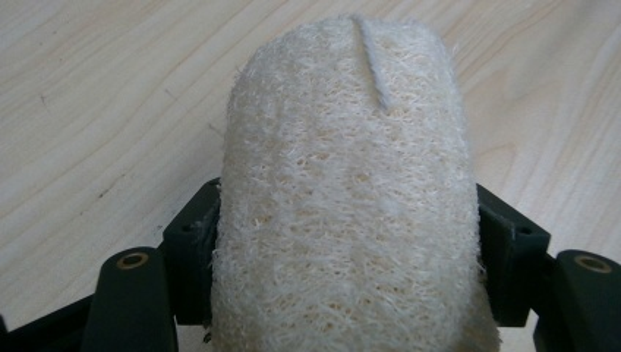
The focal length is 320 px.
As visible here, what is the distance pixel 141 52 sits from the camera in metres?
0.14

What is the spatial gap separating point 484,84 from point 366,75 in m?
0.11

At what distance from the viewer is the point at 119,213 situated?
0.380 feet

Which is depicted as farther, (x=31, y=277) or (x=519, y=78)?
(x=519, y=78)

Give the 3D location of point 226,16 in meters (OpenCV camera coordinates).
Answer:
(-0.038, -0.073, 0.144)

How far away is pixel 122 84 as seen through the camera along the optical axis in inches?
5.21

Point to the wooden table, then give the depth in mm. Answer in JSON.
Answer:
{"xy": [90, 110], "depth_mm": 128}

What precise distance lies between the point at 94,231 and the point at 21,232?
2.6 cm

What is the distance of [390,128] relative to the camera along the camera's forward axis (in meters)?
0.05

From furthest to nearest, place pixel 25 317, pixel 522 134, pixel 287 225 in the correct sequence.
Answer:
pixel 522 134 > pixel 25 317 > pixel 287 225

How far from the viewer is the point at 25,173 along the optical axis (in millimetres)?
120

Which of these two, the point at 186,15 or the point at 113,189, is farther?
the point at 186,15

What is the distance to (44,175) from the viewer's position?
12.0 cm

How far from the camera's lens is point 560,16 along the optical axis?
0.486ft

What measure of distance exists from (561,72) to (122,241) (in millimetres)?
192

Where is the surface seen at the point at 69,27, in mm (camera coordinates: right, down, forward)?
(-107, -66, 140)

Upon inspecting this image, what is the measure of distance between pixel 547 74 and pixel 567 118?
22 millimetres

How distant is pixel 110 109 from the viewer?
129mm
